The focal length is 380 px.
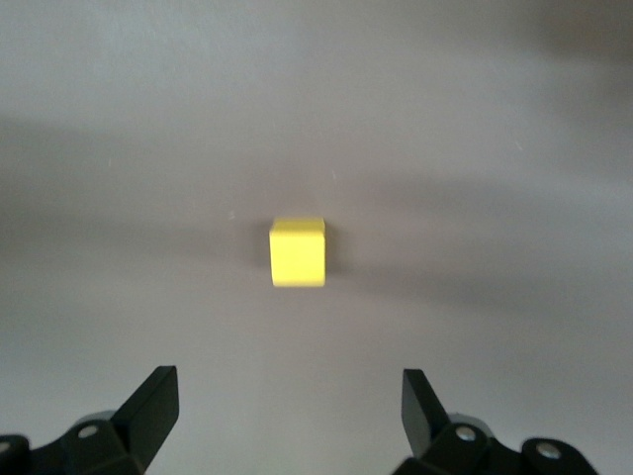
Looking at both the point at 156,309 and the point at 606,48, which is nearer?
the point at 606,48

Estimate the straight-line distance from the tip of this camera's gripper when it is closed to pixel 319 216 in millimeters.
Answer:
237

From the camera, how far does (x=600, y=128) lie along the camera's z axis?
34.6 cm

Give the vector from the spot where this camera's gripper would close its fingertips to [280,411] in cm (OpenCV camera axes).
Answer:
(-3.7, 15.2, 30.6)

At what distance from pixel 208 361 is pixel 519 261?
36.3cm

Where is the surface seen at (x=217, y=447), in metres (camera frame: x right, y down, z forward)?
(-0.133, 0.272, 0.495)

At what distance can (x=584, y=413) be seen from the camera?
0.452 m

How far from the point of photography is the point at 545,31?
322mm

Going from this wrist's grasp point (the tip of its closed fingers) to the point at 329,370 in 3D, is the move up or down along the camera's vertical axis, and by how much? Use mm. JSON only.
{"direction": "down", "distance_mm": 94}

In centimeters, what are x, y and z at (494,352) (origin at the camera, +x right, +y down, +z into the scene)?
(19.7, 12.8, 42.9)

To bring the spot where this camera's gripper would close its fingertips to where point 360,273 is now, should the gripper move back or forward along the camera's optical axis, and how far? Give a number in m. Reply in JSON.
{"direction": "forward", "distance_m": 0.241}

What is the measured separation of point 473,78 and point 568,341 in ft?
0.996

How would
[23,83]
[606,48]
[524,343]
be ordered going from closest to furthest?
1. [606,48]
2. [23,83]
3. [524,343]

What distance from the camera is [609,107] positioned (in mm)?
340

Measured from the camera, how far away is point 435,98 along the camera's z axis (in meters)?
0.344

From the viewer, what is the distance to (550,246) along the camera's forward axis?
38.5 cm

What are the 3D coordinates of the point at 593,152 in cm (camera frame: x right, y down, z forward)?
(25.6, -8.0, 35.3)

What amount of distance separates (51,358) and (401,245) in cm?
43.5

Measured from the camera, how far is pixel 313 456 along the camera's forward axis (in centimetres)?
49.3

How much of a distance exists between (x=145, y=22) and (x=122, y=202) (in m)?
0.170

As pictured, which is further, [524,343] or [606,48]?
[524,343]

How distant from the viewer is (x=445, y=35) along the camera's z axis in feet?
1.071

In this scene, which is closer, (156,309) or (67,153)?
(67,153)

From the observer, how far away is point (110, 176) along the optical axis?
14.97 inches

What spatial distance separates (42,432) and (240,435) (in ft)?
0.870

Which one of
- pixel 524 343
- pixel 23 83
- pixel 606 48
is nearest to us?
pixel 606 48

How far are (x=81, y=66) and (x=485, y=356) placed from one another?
0.506 meters
